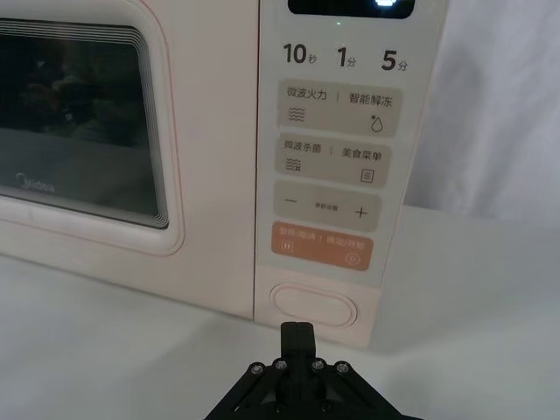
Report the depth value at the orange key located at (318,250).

205 millimetres

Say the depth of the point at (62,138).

229 millimetres

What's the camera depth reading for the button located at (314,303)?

224 millimetres

